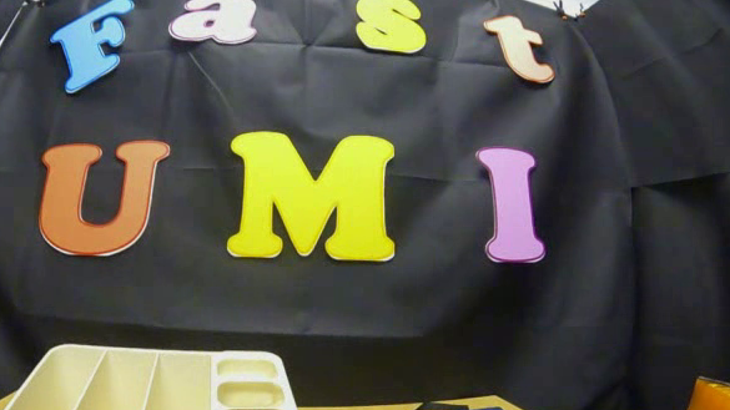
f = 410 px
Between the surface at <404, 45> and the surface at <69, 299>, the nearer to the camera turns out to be the surface at <69, 299>.
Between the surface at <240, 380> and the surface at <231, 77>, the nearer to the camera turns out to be the surface at <240, 380>.
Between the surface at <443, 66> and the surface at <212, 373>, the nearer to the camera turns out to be the surface at <212, 373>.
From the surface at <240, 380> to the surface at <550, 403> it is 82.3 centimetres.
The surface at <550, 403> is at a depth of 82.2 centimetres.
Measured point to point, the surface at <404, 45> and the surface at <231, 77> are 44.4 centimetres apart.
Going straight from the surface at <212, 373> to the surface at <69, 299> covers 43.5 centimetres.
